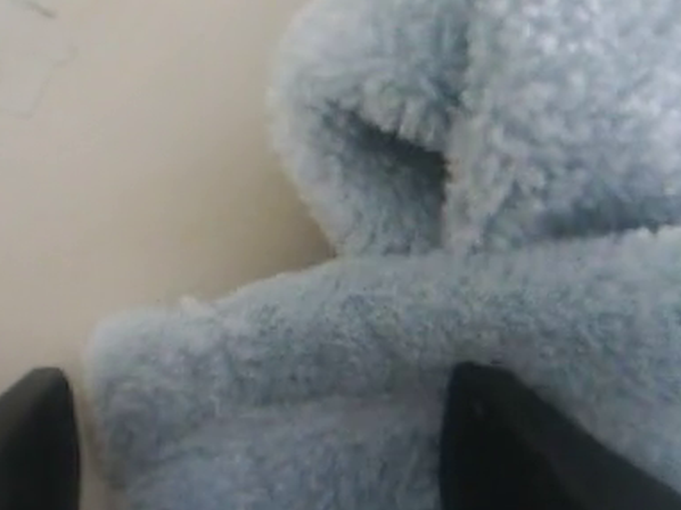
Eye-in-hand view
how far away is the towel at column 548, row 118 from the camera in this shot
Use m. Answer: Around 0.097m
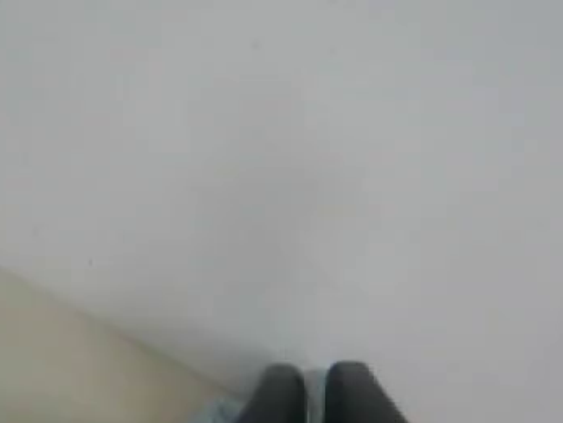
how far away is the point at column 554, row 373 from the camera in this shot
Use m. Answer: Around 0.682m
